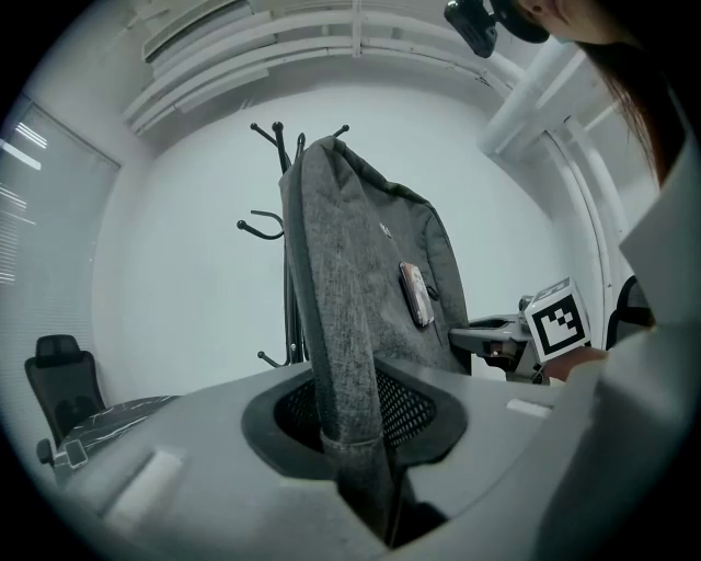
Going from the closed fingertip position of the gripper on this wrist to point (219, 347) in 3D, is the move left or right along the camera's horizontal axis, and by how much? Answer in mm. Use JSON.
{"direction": "left", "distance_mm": 579}

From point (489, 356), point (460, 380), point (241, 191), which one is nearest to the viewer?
point (460, 380)

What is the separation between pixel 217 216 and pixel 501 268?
1.446 m

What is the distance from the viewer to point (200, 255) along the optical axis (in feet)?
2.101

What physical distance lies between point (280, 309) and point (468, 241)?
2.866ft

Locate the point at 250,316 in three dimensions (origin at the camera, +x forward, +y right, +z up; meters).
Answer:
(0.597, -0.404, -0.152)

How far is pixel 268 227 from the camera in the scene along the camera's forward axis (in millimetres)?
662

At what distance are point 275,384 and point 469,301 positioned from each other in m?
0.795

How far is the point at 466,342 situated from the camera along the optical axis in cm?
21.5

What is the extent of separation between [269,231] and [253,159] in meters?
0.510

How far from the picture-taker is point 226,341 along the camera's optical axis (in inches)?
22.90

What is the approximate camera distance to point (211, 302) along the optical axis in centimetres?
60.5

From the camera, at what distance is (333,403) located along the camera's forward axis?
7.4 centimetres

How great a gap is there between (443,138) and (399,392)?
130.1 cm

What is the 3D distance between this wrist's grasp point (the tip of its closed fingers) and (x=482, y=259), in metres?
0.840

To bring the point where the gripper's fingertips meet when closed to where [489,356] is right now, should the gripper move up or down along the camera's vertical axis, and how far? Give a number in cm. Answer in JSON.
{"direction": "down", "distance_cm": 6.5}

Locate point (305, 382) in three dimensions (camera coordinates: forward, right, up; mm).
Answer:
(73, -23, -53)

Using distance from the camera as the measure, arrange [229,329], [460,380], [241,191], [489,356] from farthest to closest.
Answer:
1. [241,191]
2. [229,329]
3. [489,356]
4. [460,380]

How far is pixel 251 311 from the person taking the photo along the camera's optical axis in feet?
1.968

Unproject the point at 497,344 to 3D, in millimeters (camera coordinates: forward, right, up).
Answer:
(180, 209, -94)

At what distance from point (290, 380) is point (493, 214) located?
1.096 metres

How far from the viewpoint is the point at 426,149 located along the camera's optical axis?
755mm

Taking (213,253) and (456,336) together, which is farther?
(213,253)

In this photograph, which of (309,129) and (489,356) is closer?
(489,356)

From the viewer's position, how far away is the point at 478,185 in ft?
2.376

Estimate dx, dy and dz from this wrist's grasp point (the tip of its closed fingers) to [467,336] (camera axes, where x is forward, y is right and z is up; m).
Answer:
(0.101, 0.167, -0.035)

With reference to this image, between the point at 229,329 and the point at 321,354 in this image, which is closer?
the point at 321,354
